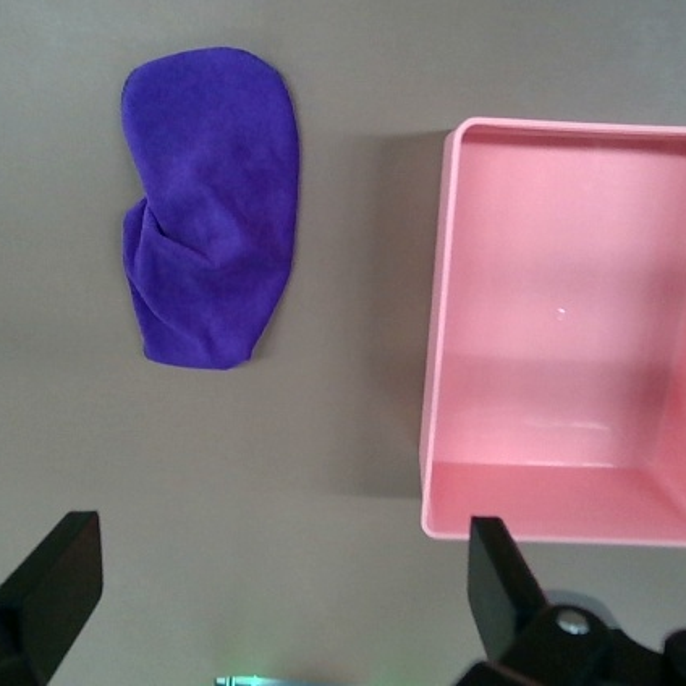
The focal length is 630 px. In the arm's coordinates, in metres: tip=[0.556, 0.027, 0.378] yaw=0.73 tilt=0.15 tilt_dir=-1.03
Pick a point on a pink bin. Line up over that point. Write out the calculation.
Pink bin: pixel (614, 258)
Going straight down, the gripper lands at: (327, 254)
Error right in the picture ~ 0.242 m
Error up in the picture ~ -0.004 m
Picture right, in the arm's axes = (cos(yaw), sin(yaw)) = (cos(0.73), sin(0.73)) = (0.745, 0.667)
Picture up, in the arm's axes = (-sin(yaw), cos(yaw)) = (-0.667, 0.745)
Move = error right * picture right + error up * picture up = 0.242 * (0.745, 0.667) + (-0.004) * (-0.667, 0.745) = (0.183, 0.158) m
Goal = tip + move = (0.556, 0.027) + (0.183, 0.158) = (0.739, 0.185) m
Length of the move = sqrt(0.183**2 + 0.158**2) = 0.242 m
Lined up already (within 0.02 m)? 0.242 >= 0.02, so no
